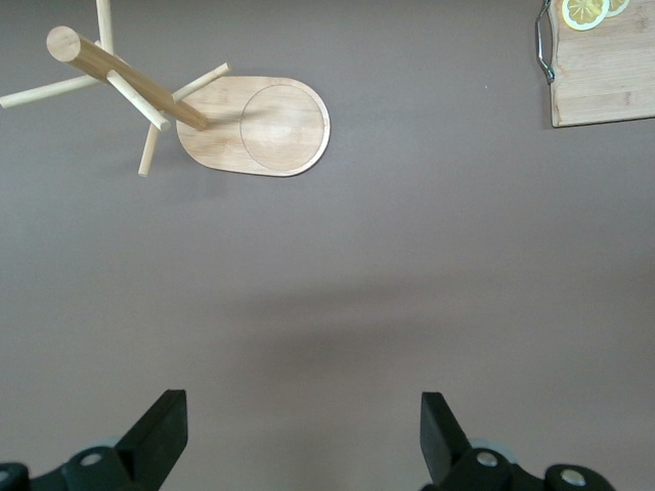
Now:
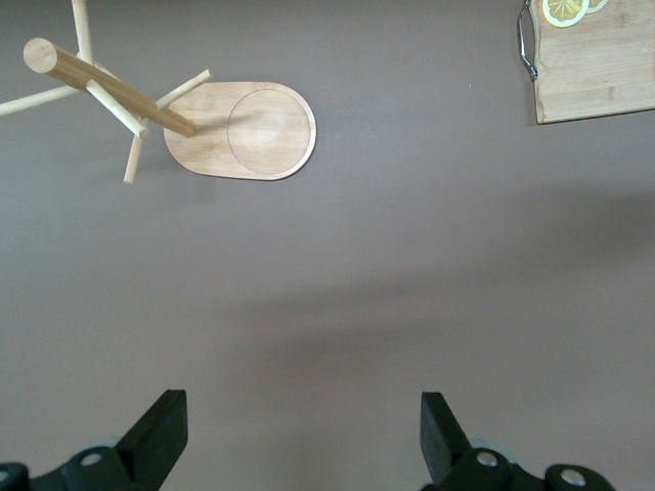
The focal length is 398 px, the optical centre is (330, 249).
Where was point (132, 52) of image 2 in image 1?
[146, 44]
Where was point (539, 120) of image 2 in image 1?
[555, 123]
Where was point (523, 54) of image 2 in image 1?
[540, 56]
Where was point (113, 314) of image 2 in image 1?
[119, 307]
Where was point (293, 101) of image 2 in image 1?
[307, 98]
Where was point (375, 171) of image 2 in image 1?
[387, 170]
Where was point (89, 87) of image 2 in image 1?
[110, 77]
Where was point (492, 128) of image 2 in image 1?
[507, 130]
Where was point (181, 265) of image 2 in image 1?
[190, 259]
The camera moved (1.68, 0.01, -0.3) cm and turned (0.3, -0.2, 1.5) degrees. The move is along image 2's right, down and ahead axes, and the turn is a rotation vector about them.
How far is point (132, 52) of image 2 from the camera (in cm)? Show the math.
In image 1: (146, 44)
Lens distortion: small
Without the rotation = (146, 44) rotated by (-0.3, 0.2, -1.5) degrees = (143, 52)
Parallax in x = 143 − 132 = 11 px
Pixels from centre = 143 − 330 = -187 px
Depth = (focal length × move right − pixels from centre × move ahead) / parallax = (398 × 1.68 − (-187) × (-0.3)) / 11 = (668.64 − 56.1) / 11 = 612.54 / 11 = 55.7 cm
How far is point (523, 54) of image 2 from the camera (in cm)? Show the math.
In image 1: (540, 56)
Lens distortion: small
Without the rotation = (540, 56) rotated by (-0.3, 0.2, -1.5) degrees = (536, 53)
Parallax in x = 536 − 523 = 13 px
Pixels from centre = 536 − 330 = 206 px
Depth = (focal length × move right − pixels from centre × move ahead) / parallax = (398 × 1.68 − 206 × (-0.3)) / 13 = (668.64 − (-61.8)) / 13 = 730.44 / 13 = 56.2 cm
